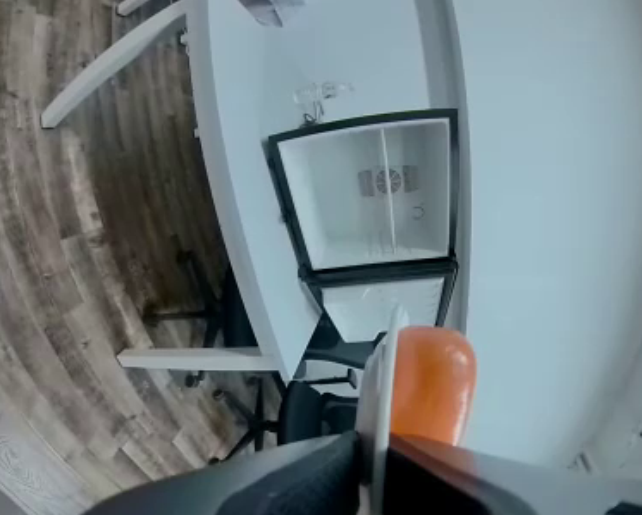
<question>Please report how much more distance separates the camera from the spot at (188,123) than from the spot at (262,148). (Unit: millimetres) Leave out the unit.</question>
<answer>695</answer>
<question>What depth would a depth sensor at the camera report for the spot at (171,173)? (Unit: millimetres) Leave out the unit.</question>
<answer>1262</answer>
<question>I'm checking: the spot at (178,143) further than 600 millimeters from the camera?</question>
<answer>yes</answer>
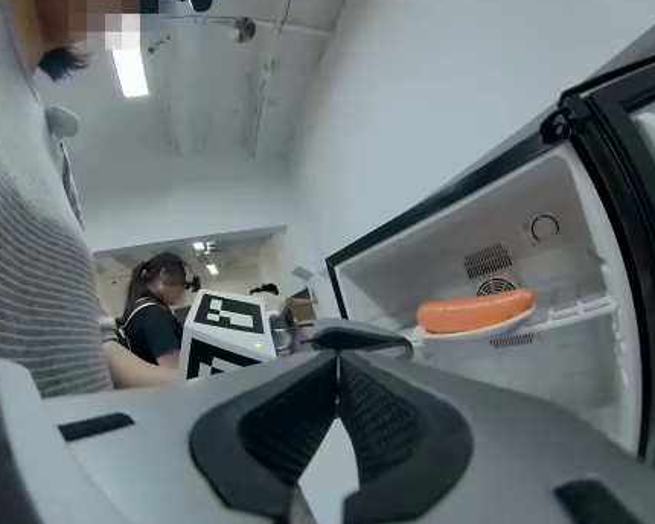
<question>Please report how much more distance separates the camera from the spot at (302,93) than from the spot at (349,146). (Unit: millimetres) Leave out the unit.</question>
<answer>426</answer>
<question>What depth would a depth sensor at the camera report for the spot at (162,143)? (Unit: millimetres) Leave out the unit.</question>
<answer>2233</answer>
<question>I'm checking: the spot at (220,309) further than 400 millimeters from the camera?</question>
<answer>no</answer>
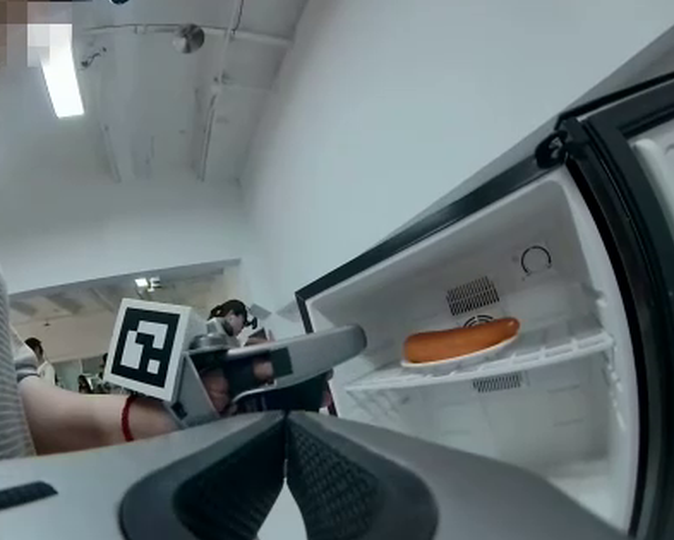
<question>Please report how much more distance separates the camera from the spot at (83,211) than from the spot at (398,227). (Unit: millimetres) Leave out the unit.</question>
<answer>598</answer>
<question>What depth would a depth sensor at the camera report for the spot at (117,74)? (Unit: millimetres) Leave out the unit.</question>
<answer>1216</answer>
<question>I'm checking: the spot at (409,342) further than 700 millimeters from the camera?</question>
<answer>no</answer>
